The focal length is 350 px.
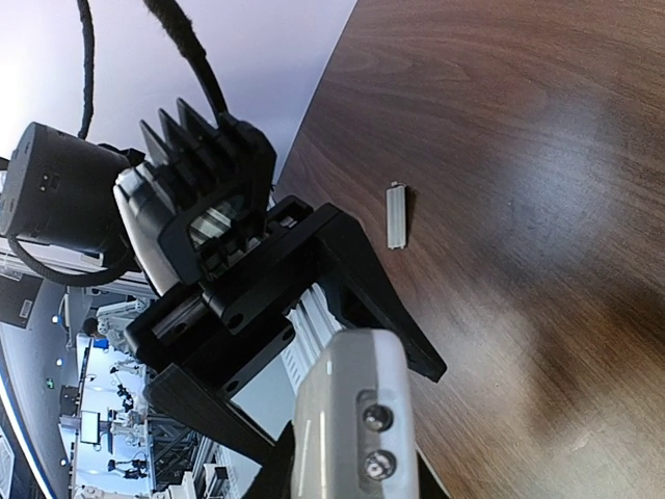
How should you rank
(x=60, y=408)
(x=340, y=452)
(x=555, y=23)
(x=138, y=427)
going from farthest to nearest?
1. (x=60, y=408)
2. (x=138, y=427)
3. (x=555, y=23)
4. (x=340, y=452)

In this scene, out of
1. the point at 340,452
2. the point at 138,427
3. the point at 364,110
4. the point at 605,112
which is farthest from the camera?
the point at 138,427

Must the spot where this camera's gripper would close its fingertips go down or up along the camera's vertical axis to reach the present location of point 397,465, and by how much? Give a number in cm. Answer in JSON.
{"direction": "up", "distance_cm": 2.0}

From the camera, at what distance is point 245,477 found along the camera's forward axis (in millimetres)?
522

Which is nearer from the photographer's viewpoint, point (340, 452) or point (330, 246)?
point (340, 452)

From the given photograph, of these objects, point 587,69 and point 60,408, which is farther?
point 60,408

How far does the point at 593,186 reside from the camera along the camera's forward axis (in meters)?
0.170

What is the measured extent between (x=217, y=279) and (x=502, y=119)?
230 mm

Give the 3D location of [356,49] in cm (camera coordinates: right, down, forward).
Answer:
(2.8, -29.2, 46.5)

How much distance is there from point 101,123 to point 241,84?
10.42 inches

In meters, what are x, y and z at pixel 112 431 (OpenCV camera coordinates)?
(-2.040, 1.671, 2.441)

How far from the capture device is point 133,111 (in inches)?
20.21

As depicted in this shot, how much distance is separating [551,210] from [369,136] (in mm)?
246

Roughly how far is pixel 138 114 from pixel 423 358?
0.609 meters

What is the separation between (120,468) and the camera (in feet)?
8.391

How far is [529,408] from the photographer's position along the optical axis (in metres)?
0.180

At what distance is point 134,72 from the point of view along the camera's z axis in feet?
1.575

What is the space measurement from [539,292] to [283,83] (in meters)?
0.542

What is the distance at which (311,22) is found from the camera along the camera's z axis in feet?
1.729

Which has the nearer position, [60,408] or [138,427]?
[138,427]

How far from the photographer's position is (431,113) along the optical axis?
308mm

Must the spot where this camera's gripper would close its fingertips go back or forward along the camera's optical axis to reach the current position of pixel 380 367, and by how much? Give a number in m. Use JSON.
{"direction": "back", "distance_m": 0.033}

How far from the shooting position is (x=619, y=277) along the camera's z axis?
0.150 m

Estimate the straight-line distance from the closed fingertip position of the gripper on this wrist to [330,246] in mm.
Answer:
76

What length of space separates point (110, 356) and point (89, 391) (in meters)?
0.553

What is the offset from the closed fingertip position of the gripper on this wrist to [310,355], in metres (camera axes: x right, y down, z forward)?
(-0.035, 0.074, 0.317)

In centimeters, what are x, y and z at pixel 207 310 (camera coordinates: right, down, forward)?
(-5.4, 2.6, 13.9)
